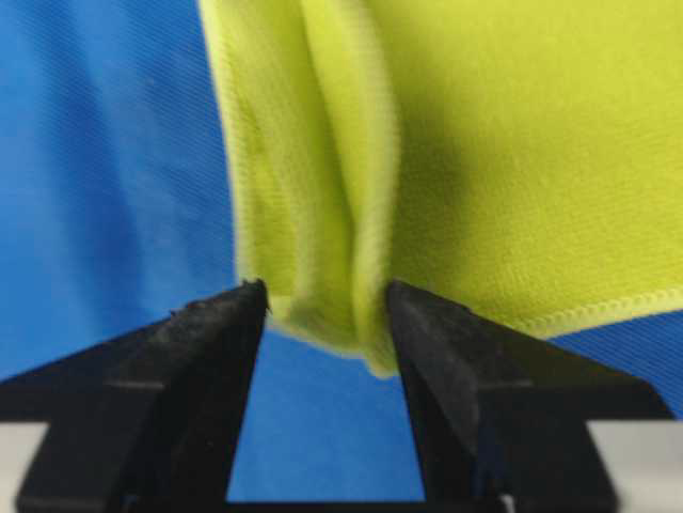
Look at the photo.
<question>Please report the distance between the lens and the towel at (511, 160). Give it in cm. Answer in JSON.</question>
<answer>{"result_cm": 19.2}</answer>
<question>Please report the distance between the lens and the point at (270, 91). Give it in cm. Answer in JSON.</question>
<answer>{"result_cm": 16.5}</answer>
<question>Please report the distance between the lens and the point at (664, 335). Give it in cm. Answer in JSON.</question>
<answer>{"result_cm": 20.5}</answer>
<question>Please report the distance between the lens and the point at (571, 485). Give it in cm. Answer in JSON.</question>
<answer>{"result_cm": 7.7}</answer>
